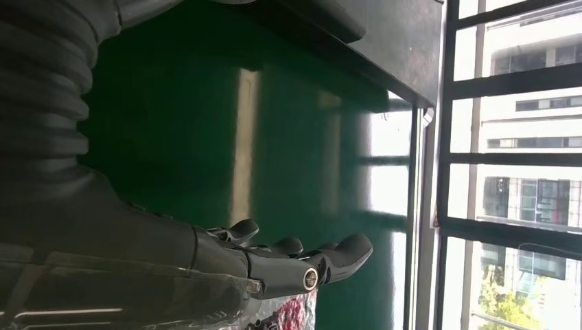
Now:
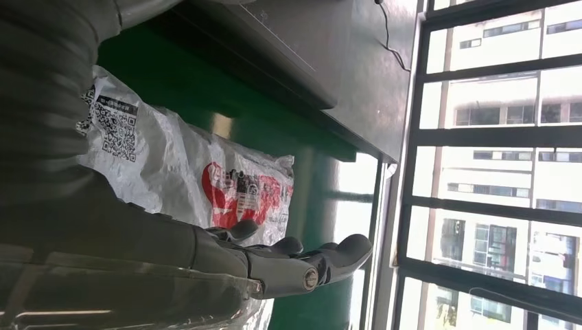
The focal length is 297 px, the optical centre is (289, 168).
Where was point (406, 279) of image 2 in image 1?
[449, 239]
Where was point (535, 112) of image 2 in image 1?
out of view
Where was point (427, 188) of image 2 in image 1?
[466, 145]
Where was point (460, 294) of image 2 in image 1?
[508, 253]
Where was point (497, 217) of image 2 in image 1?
[546, 170]
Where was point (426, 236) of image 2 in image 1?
[467, 194]
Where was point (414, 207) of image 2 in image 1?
[452, 165]
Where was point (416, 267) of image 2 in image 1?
[458, 226]
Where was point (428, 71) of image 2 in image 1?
[460, 16]
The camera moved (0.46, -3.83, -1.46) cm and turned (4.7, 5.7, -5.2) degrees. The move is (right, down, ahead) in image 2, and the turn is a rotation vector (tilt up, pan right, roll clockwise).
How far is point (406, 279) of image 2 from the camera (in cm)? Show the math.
Match in image 1: (449, 239)
Lens distortion: small
With the camera's turn undone = (449, 239) rotated by (-4.7, -5.7, 5.2) degrees = (408, 274)
Disparity in y = 274 − 279 = -5 px, too small to triangulate
Depth ≈ 248.2 cm
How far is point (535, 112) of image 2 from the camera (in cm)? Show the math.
Match in image 1: out of view, so can't triangulate
Depth ≈ 206.0 cm
